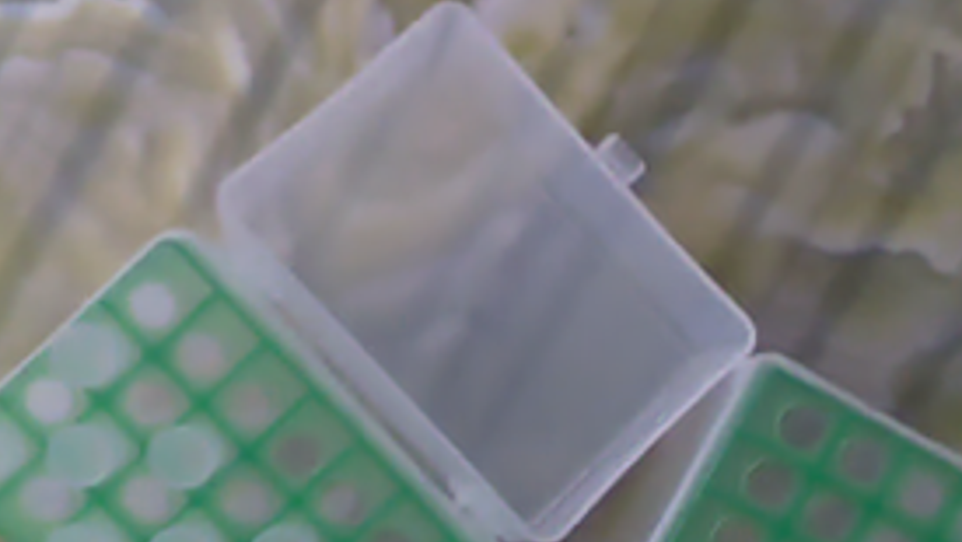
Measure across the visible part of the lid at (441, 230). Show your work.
Real size ≈ 15.3 cm
Edge pixels: (323, 106), (645, 446)
Size in pixels = sqrt((645 - 323)^2 + (446 - 106)^2) = 468 px
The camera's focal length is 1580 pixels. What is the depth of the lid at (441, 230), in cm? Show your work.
Depth = focal length * real size / size in pixels = 1580 * 15.3 / 468 = 51.7 cm
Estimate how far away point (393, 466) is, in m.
0.40
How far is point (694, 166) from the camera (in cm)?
52.6
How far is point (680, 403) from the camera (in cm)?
52.3
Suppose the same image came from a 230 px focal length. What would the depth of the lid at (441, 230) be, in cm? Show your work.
Depth = focal length * real size / size in pixels = 230 * 15.3 / 468 = 7.5 cm
